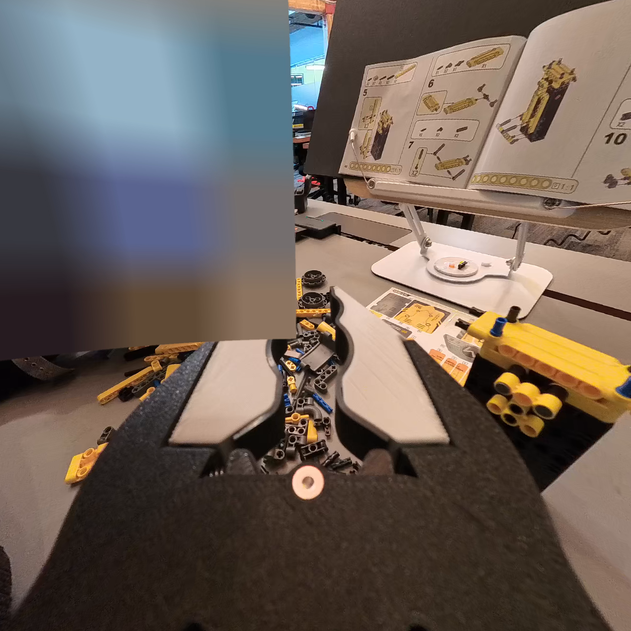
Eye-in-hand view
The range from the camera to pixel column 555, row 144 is 218 millimeters.
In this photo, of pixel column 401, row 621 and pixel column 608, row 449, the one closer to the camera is pixel column 401, row 621.
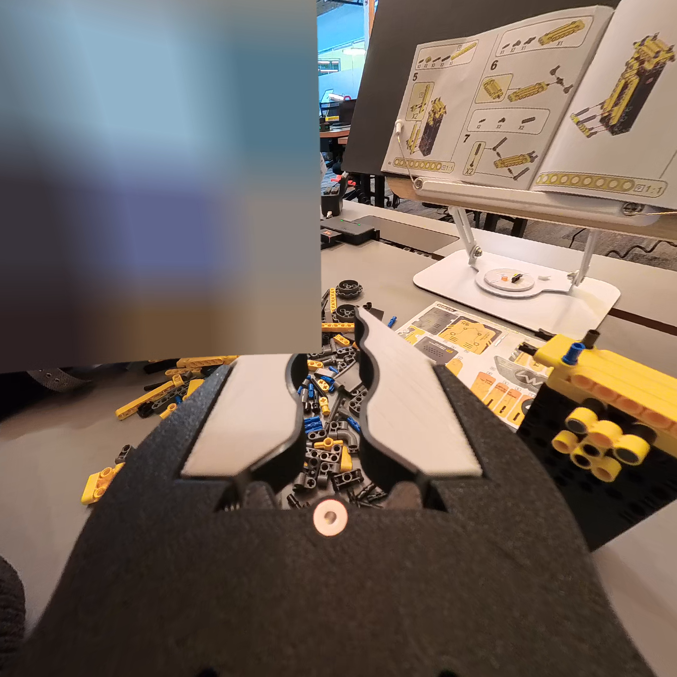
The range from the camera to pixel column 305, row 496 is 204 millimeters.
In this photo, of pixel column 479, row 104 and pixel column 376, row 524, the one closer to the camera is pixel column 376, row 524.
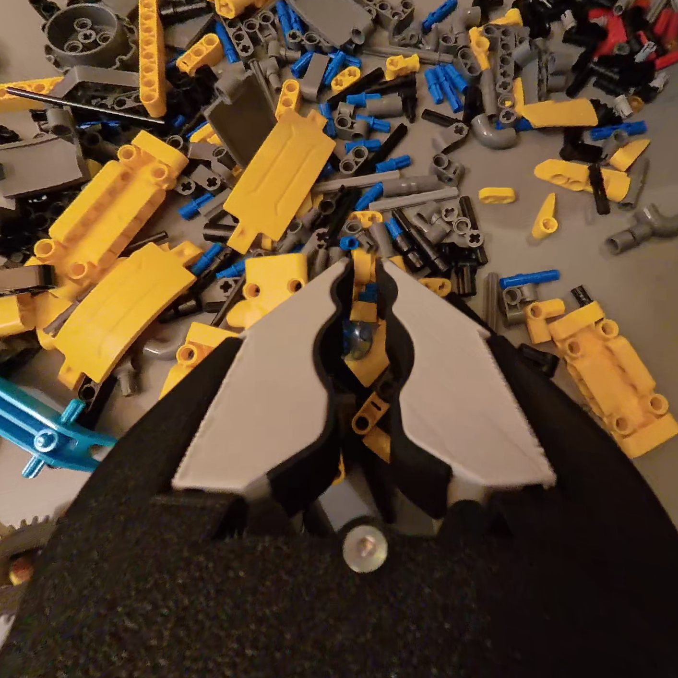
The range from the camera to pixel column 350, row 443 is 150 millimeters.
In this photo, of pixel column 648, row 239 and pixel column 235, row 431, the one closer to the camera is pixel column 235, row 431.
